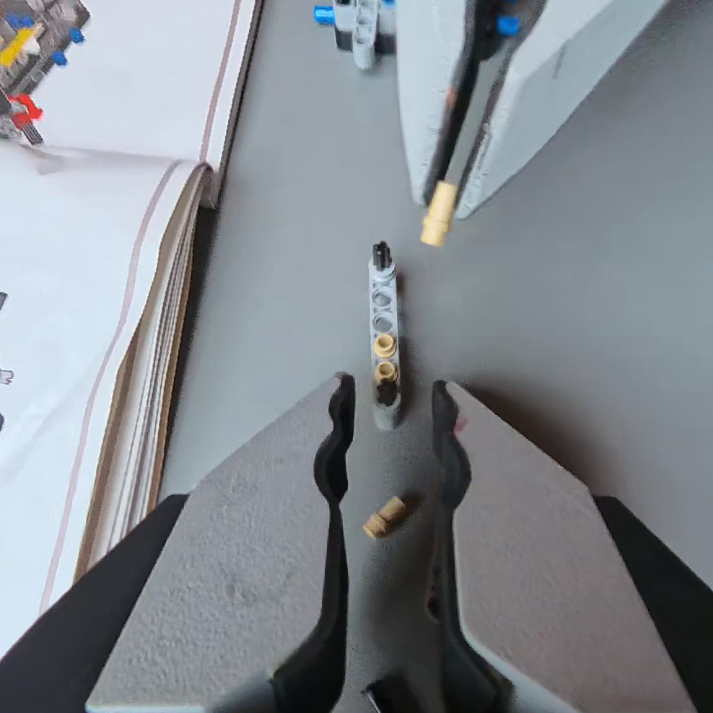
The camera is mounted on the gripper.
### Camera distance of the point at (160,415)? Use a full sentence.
From the viewpoint of this photo, the point at (160,415) is 16.0 cm away.

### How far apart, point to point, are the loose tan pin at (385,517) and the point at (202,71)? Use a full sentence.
The real-world distance between the loose tan pin at (385,517) and the point at (202,71) is approximately 16.4 cm.

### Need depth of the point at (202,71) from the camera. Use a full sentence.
The z-distance from the camera to the point at (202,71) is 21.8 cm.

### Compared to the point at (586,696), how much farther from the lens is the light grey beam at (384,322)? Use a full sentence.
The depth gap between the point at (586,696) and the farther light grey beam at (384,322) is 11.0 cm.

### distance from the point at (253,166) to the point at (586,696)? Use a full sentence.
The segment joining the point at (253,166) and the point at (586,696) has a length of 18.6 cm.

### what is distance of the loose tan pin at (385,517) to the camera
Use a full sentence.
In camera coordinates, the loose tan pin at (385,517) has a depth of 14.8 cm.

